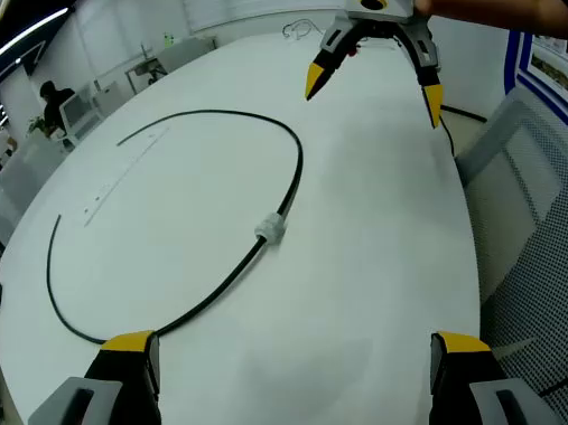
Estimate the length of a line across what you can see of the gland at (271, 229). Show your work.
True span ≈ 3.0 cm
Edges: (264, 239), (281, 216)
Span in the image = √((281 - 264)² + (239 - 216)²) = 29 px
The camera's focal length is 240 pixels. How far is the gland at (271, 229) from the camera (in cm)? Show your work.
Distance = focal length × true span / span in the image = 240 × 3.0 / 29 = 24.8 cm
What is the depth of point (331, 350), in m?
0.178
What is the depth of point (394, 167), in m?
0.304
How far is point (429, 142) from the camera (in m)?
0.339
